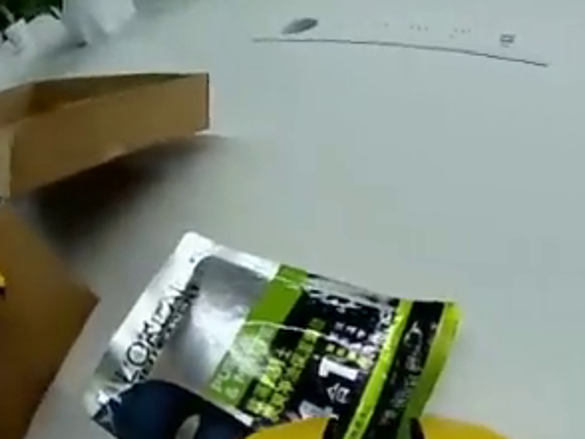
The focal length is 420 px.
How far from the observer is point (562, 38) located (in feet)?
0.978

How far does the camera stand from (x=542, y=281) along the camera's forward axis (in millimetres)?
166

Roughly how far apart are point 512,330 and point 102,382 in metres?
0.203

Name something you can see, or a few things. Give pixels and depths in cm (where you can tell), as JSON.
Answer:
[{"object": "box", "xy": [2, 352]}, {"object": "pouch", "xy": [271, 352], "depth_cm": 18.1}]

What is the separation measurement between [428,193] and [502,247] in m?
0.052

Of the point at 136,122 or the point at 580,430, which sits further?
the point at 136,122

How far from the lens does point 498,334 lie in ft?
0.514

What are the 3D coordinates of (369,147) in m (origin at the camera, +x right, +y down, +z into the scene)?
(0.047, -0.045, 0.256)

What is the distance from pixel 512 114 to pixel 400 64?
0.107m

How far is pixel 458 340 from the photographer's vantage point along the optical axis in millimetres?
161

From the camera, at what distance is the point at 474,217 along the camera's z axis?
20.0cm

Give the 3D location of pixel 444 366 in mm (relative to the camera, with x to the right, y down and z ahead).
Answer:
(60, 60, 154)

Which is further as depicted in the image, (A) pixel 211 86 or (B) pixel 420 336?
(A) pixel 211 86

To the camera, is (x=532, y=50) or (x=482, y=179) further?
(x=532, y=50)

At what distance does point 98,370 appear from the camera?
0.656 feet

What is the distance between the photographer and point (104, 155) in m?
0.216

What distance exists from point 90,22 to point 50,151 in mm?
591

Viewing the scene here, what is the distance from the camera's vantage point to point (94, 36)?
25.45 inches
